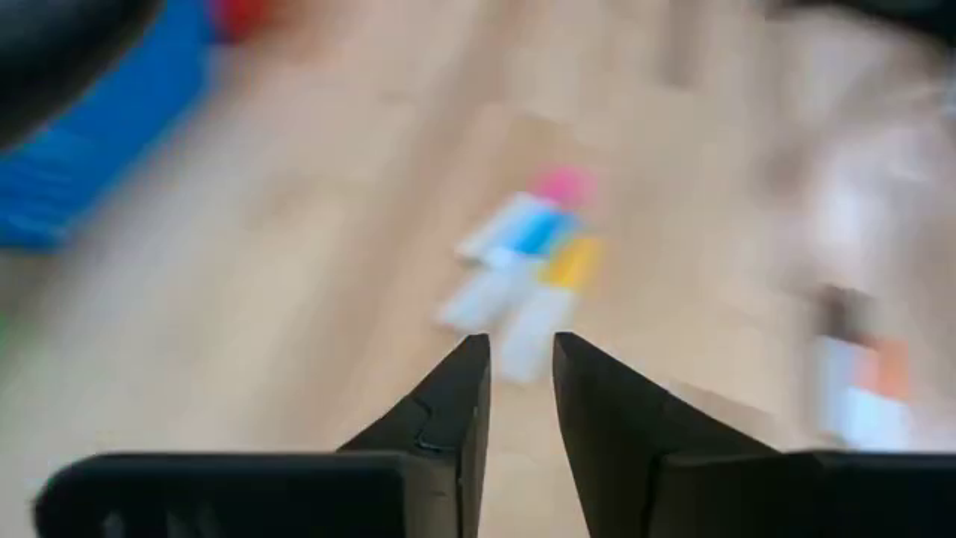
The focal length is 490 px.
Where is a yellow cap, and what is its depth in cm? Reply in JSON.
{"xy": [565, 274], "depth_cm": 24.0}
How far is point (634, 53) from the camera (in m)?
0.352
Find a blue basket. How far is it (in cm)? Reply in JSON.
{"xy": [61, 171], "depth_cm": 18.3}
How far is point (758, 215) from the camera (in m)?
0.287
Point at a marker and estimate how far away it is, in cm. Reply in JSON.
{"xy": [542, 314], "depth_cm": 22.6}
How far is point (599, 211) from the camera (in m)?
0.266
